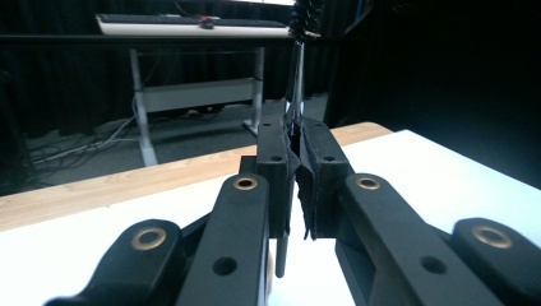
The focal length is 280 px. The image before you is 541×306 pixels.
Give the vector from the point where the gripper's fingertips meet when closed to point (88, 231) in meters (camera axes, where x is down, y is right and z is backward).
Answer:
(0.085, -0.211, -0.192)

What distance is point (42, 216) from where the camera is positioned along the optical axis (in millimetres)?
336

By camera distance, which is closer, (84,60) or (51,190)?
(51,190)

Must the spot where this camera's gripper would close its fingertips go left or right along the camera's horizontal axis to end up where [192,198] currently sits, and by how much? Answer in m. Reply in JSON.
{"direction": "left", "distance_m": 0.114}

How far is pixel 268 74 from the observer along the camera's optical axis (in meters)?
2.360

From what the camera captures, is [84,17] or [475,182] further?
[84,17]

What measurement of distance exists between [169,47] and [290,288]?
960mm

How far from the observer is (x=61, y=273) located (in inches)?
10.16

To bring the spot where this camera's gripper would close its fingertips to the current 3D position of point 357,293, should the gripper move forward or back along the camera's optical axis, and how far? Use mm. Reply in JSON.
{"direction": "back", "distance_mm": 39}

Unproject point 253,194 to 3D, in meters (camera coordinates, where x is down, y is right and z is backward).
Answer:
(0.011, -0.004, -0.072)

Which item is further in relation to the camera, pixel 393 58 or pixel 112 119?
pixel 112 119

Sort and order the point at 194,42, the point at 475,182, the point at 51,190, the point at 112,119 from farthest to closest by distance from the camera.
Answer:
the point at 112,119, the point at 194,42, the point at 475,182, the point at 51,190

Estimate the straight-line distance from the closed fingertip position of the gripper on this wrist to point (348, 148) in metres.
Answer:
0.436

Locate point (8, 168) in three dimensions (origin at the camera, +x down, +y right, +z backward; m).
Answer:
(0.065, -1.088, -1.141)

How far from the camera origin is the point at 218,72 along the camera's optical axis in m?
1.943

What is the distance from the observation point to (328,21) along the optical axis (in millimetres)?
2254

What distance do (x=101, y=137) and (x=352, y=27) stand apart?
1680 millimetres

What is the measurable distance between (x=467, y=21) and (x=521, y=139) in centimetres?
41.9

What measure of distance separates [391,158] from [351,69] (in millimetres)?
1002

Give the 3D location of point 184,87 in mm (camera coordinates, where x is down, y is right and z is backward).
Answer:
(-400, -522, -1677)

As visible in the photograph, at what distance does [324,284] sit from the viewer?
0.894 ft

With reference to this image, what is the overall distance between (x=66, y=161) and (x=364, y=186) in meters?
1.915

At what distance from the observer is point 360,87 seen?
4.450 feet

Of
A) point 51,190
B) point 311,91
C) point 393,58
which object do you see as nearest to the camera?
point 51,190

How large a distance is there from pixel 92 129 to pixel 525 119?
219.0 cm

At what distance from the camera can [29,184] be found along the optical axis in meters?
1.214

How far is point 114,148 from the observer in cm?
173.4
